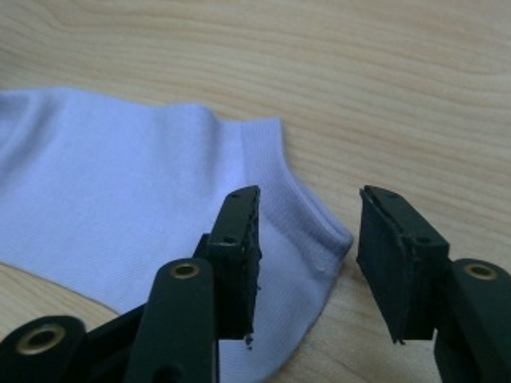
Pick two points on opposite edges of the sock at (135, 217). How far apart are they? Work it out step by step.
Physical size ≈ 8.3 cm
Edge pixels: (93, 299), (194, 105)
Apparent size = √((194 - 93)² + (299 - 105)²) = 219 px
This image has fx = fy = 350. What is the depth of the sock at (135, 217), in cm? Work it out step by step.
Distance = focal length · physical size / apparent size = 350 · 8.3 / 219 = 13.3 cm
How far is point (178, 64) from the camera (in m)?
0.17
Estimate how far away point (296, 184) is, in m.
0.12
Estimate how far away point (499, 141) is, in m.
0.14
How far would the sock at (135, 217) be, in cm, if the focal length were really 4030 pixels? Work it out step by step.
Distance = focal length · physical size / apparent size = 4030 · 8.3 / 219 = 152.7 cm
